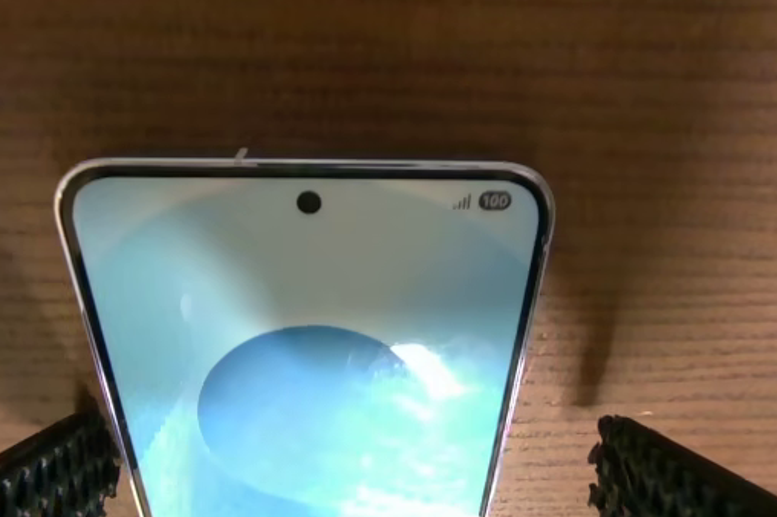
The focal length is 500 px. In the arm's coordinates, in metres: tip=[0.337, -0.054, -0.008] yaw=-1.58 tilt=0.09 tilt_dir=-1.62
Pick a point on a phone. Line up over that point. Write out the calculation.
Phone: at (308, 360)
Spot straight below the gripper: (355, 444)
Gap right in the image ≈ -0.008 m
Gap up in the image ≈ 0.024 m
Image right, in the arm's axes = (cos(yaw), sin(yaw)) = (cos(-1.58), sin(-1.58)) = (-0.009, -1.000)
Image up, in the arm's axes = (-sin(yaw), cos(yaw)) = (1.000, -0.009)
Move = gap right · image right + gap up · image up = -0.008 · (-0.009, -1.000) + 0.024 · (1.000, -0.009) = (0.024, 0.008) m
Target = tip + move = (0.337, -0.054) + (0.024, 0.008) = (0.361, -0.046) m
Length of the move = √(0.024² + 0.008²) = 0.025 m
Already lined up (within 0.02 m)? 0.025 ≥ 0.02, so no
